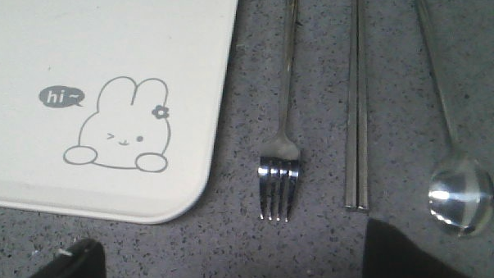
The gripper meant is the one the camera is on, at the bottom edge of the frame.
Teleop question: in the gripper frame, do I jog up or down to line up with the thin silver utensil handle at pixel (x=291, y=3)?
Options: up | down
up
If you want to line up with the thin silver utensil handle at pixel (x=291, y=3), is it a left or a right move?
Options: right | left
right
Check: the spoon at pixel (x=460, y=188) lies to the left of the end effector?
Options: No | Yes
No
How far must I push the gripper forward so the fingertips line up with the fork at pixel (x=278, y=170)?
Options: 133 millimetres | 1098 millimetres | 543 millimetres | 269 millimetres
133 millimetres
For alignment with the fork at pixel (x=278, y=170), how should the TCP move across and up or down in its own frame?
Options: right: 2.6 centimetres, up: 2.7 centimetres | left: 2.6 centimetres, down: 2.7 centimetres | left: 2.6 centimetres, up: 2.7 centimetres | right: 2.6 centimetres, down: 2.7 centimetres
right: 2.6 centimetres, down: 2.7 centimetres
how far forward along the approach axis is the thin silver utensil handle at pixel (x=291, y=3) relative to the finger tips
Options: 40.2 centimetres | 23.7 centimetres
23.7 centimetres
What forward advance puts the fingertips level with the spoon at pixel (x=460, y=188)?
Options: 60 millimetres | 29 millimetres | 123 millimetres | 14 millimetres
123 millimetres
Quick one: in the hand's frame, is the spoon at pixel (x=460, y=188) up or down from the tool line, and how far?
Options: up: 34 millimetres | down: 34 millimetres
down: 34 millimetres
